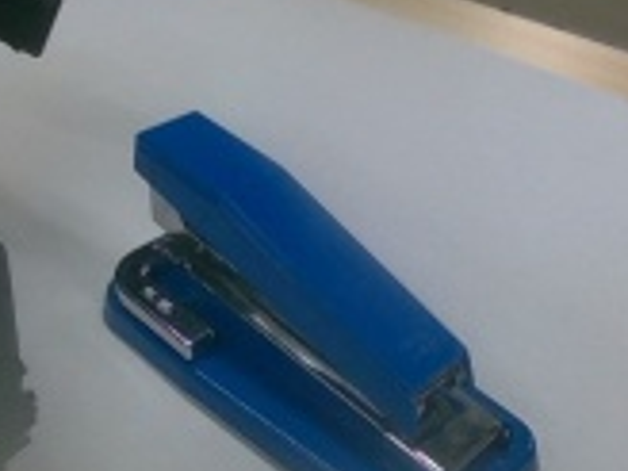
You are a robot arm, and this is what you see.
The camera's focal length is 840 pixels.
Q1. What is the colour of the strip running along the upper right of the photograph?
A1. Light tan

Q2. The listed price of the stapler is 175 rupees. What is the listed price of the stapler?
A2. 175 rupees

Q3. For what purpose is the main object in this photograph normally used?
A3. Fastening sheets of paper together

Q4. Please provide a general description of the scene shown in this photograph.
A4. A blue stapler with shiny metal parts rests on a pale, plain surface. Dark shapes intrude at the left edge of the view, and a light wood-coloured edge is visible at the upper right.

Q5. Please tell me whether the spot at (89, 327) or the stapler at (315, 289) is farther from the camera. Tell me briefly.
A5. The spot at (89, 327) is further.

